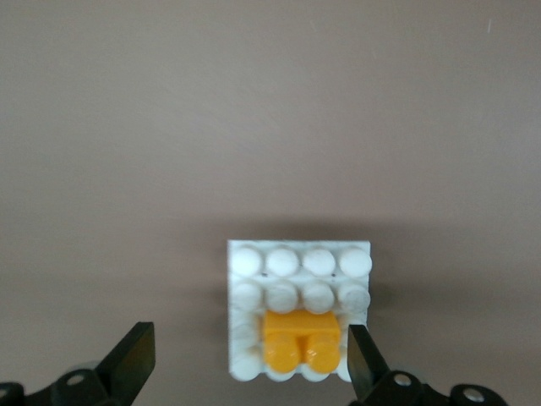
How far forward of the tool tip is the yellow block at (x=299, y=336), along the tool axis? 3.7 in
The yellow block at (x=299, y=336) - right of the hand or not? yep
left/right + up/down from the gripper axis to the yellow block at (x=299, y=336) right 1.2 in / down 2.0 in
